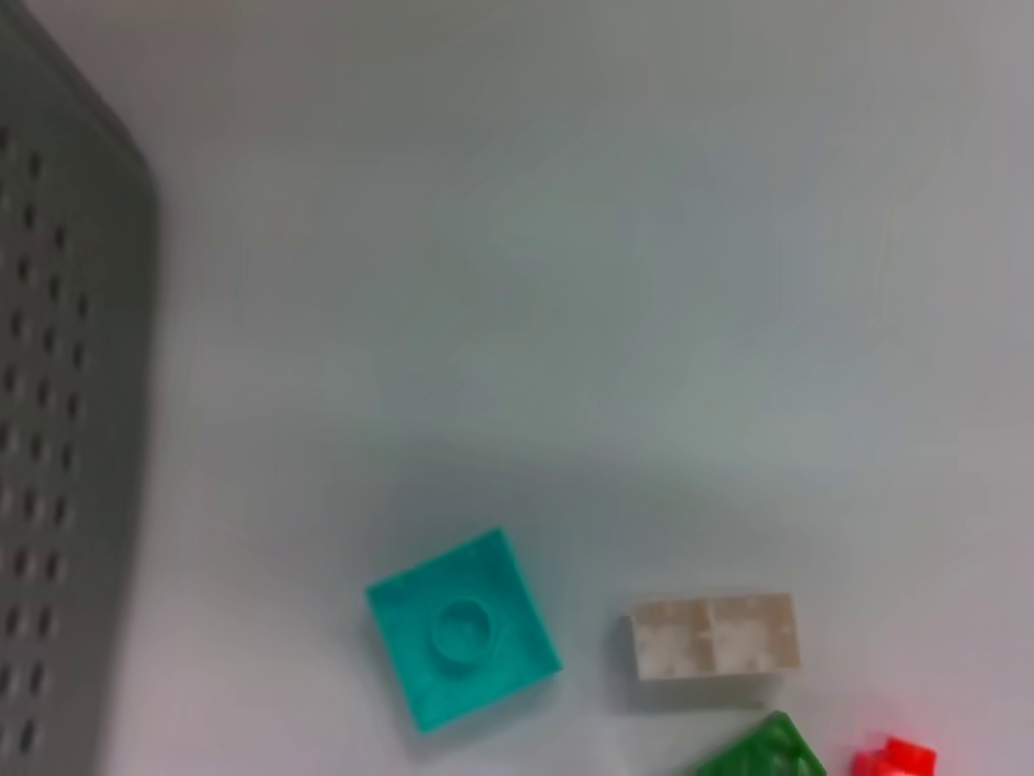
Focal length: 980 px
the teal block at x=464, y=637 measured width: 31 millimetres.
